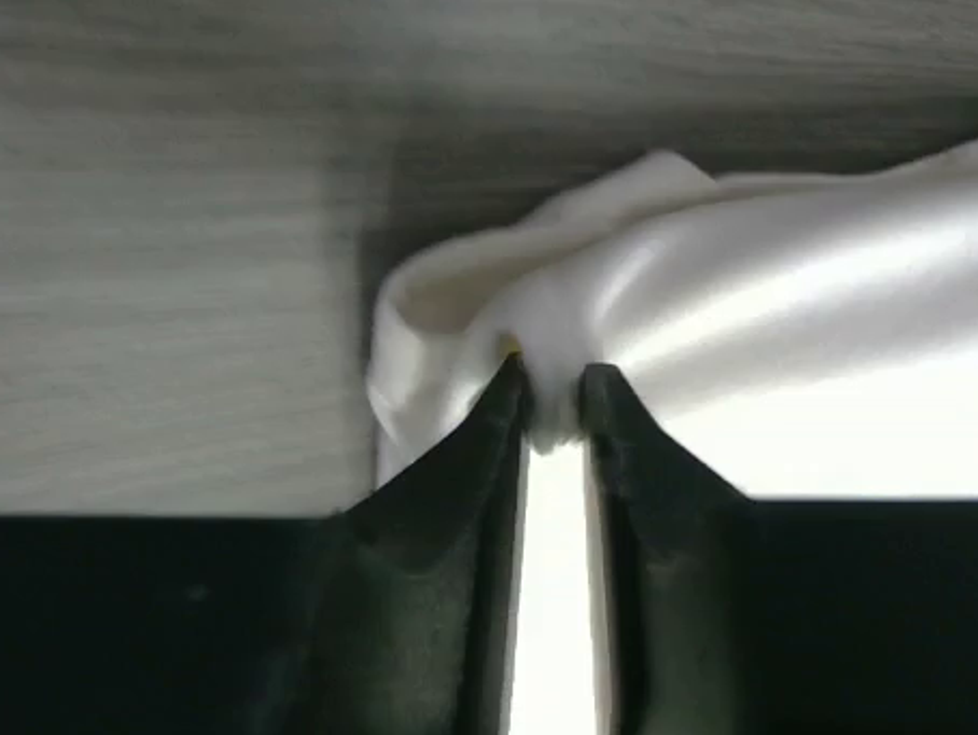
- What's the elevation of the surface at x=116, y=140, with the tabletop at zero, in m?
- 0.000 m
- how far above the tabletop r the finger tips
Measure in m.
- 0.049 m
